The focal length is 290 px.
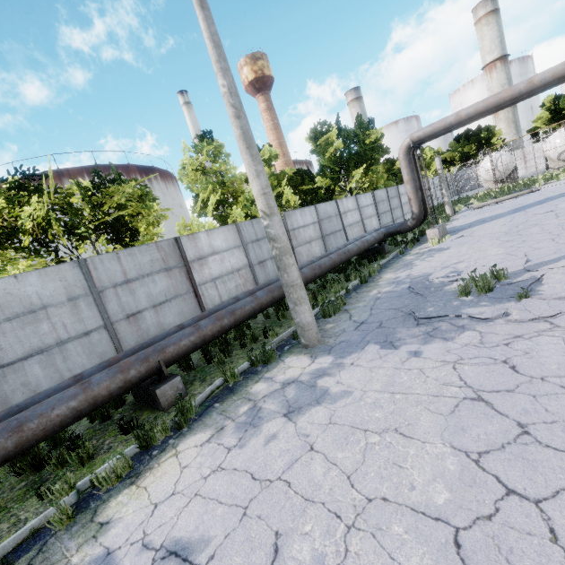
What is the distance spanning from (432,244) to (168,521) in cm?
1382

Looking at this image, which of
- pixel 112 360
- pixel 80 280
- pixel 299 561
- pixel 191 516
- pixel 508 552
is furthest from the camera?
pixel 80 280

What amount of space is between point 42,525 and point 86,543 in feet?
3.36

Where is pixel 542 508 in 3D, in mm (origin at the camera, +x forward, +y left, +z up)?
(2234, -2032, -1772)

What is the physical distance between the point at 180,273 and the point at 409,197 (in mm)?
11866

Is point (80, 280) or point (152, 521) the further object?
point (80, 280)

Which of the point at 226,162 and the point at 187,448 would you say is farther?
the point at 226,162

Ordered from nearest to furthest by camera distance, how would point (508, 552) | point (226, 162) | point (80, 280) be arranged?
1. point (508, 552)
2. point (80, 280)
3. point (226, 162)

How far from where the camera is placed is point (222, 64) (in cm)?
578

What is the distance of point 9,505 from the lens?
14.8 feet

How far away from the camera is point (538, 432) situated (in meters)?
2.85

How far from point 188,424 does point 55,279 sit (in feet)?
17.1

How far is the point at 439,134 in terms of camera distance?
1396cm

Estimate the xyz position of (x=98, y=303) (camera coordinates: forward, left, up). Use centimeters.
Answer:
(779, 500, -57)

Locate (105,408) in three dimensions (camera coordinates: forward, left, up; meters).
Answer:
(6.82, 4.21, -2.99)

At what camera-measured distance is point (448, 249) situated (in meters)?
11.7

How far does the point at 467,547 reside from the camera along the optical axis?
2.15 m

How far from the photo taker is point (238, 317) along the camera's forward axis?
7.56 metres

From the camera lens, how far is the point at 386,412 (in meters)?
3.82

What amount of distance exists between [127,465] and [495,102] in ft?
54.3

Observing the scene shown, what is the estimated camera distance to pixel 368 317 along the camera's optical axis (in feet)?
24.0

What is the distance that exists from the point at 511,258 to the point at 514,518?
7.64 metres

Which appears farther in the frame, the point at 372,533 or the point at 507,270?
the point at 507,270
